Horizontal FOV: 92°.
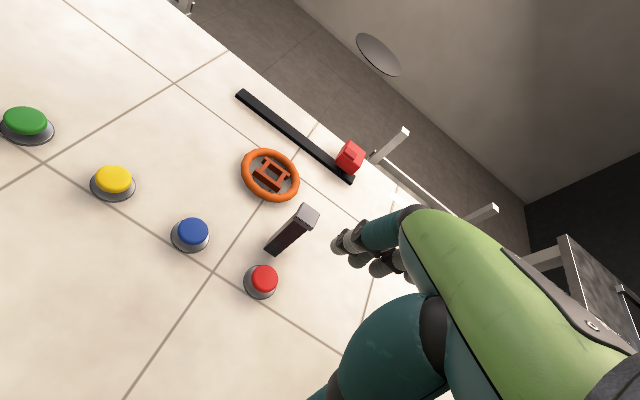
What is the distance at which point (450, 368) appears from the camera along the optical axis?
0.078 metres

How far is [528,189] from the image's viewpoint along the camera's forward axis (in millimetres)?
3363

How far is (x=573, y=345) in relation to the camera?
0.217 feet

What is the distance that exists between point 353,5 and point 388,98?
2.841ft

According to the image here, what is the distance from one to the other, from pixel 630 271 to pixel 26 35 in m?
3.219

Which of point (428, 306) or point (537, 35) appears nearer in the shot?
point (428, 306)

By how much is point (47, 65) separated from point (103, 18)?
15.6 cm

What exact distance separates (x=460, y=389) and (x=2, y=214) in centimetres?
47.0

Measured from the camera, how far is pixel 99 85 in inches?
18.89

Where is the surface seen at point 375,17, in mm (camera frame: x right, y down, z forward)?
(495, -1629, 2773)

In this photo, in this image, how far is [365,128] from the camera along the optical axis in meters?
2.489

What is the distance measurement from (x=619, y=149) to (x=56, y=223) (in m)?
3.915

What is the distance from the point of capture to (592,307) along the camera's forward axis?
3.486 ft

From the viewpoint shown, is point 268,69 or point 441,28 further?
point 441,28

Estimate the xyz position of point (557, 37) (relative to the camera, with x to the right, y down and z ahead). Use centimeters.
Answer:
(186.4, -127.6, 243.9)

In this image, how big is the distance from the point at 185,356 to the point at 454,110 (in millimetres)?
3272

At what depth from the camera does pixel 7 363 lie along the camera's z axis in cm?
29.2

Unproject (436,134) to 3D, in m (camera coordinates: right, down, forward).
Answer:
(1.175, -0.661, 3.134)

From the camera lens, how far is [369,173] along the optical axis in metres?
0.734

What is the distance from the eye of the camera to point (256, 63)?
2159 millimetres

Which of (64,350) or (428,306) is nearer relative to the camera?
(428,306)

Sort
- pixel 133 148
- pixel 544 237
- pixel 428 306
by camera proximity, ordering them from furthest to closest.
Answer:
pixel 544 237, pixel 133 148, pixel 428 306

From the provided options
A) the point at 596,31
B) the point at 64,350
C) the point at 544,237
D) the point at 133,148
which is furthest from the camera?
the point at 544,237
